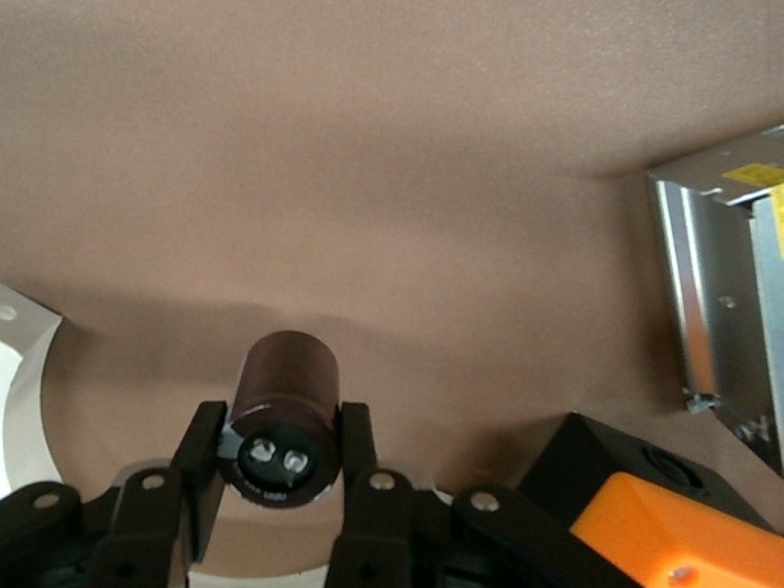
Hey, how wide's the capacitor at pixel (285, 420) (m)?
Roughly 0.026m.
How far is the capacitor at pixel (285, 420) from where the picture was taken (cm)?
The depth is 13.7cm.
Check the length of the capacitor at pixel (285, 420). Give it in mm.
I'd guess 49mm.
